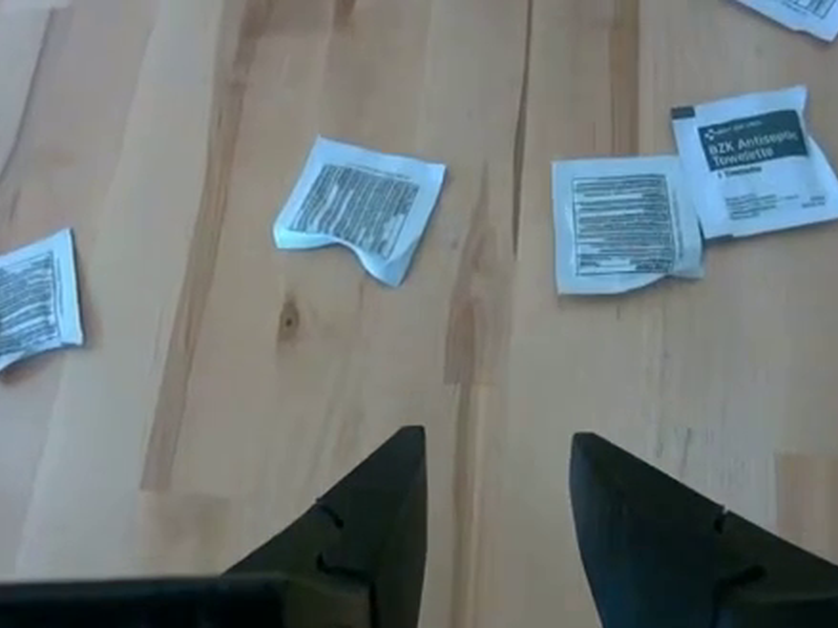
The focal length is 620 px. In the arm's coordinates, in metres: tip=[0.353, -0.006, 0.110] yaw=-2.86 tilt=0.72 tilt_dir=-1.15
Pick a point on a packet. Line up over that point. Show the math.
Packet: at (762, 180)
Spot straight below the gripper: (519, 515)
Gap right in the picture ~ 0.092 m
Gap up in the picture ~ 0.113 m
Picture right, in the arm's axes = (cos(yaw), sin(yaw)) = (cos(-2.86), sin(-2.86)) = (-0.961, -0.278)
Picture up, in the arm's axes = (-sin(yaw), cos(yaw)) = (0.278, -0.961)
Move = gap right * picture right + gap up * picture up = 0.092 * (-0.961, -0.278) + 0.113 * (0.278, -0.961) = (-0.057, -0.134) m
Goal = tip + move = (0.353, -0.006) + (-0.057, -0.134) = (0.296, -0.140) m
Length of the move = sqrt((-0.057)**2 + (-0.134)**2) = 0.146 m
Lined up to begin with (within 0.02 m)? 0.146 >= 0.02, so no
